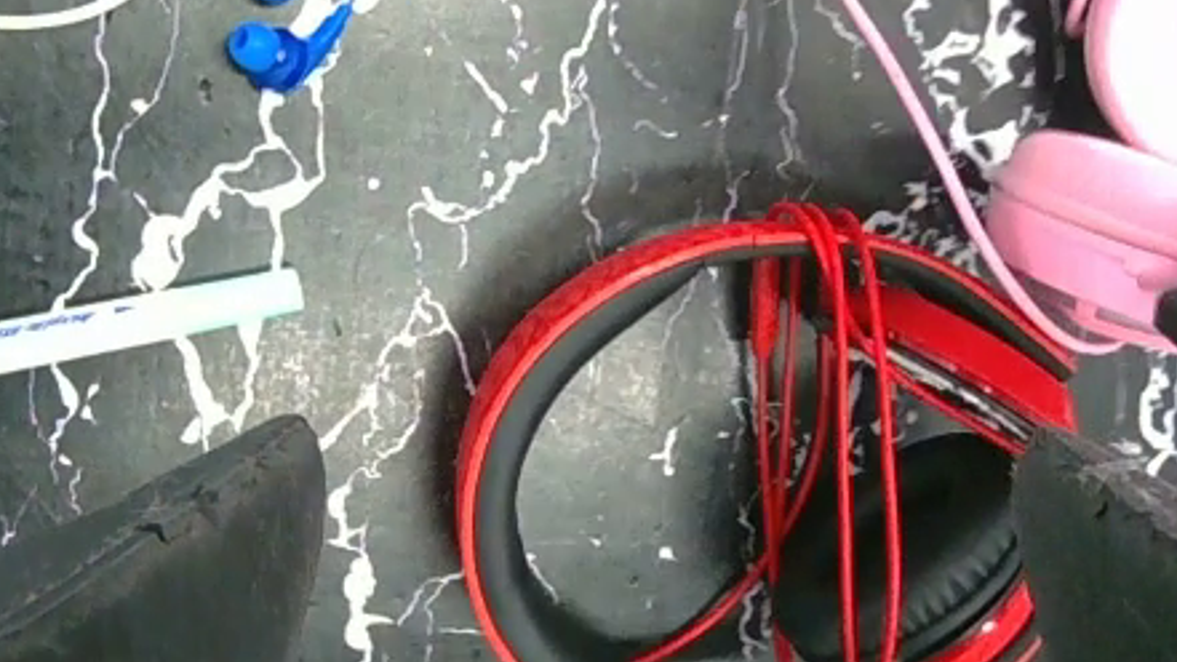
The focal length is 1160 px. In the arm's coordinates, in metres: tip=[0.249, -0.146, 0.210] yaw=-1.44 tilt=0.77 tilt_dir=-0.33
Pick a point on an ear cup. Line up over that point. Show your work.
Ear cup: at (959, 532)
Where the gripper would land: (399, 246)
Error right in the image: about 0.140 m
Error up in the image: about -0.079 m
Image right, in the arm's axes = (cos(yaw), sin(yaw)) = (cos(-1.44), sin(-1.44)) = (0.130, -0.991)
Image up, in the arm's axes = (-sin(yaw), cos(yaw)) = (0.991, 0.130)
Move = error right * image right + error up * image up = 0.140 * (0.130, -0.991) + (-0.079) * (0.991, 0.130) = (-0.060, -0.149) m
Target = tip + move = (0.249, -0.146) + (-0.060, -0.149) = (0.189, -0.295) m
Distance to move = sqrt((-0.060)^2 + (-0.149)^2) = 0.161 m
Lined up before moving (within 0.02 m)? 0.161 >= 0.02, so no
